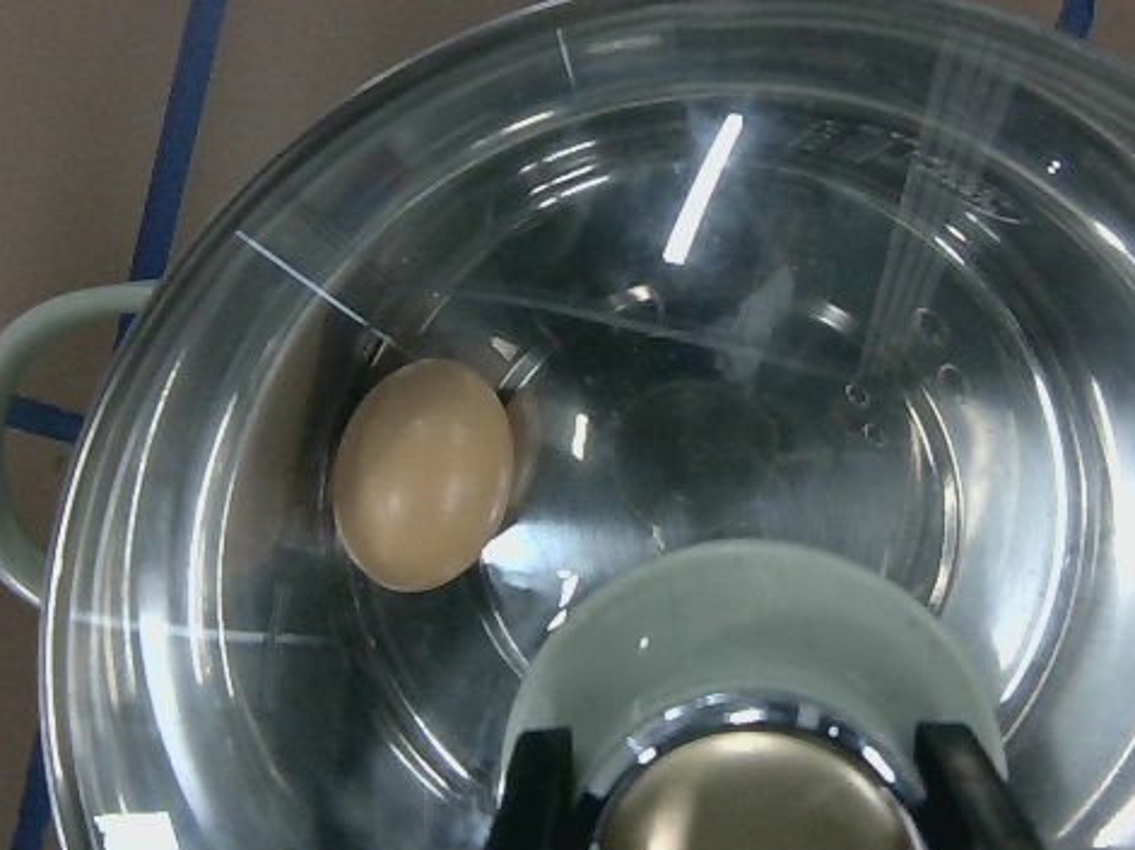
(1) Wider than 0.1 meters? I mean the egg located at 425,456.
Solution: Nope.
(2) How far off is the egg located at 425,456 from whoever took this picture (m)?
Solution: 0.261 meters.
